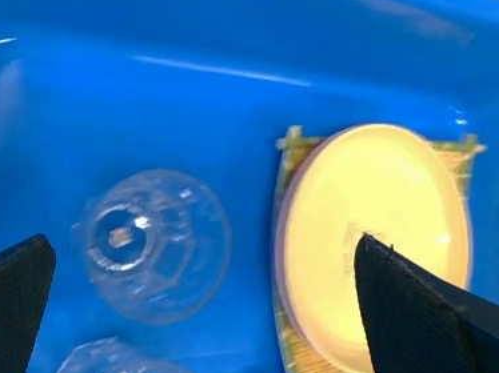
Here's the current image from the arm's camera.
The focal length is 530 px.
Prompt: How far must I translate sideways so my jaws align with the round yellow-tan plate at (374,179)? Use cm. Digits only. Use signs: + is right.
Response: 13.3

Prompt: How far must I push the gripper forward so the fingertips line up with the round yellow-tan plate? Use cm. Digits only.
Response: 20.2

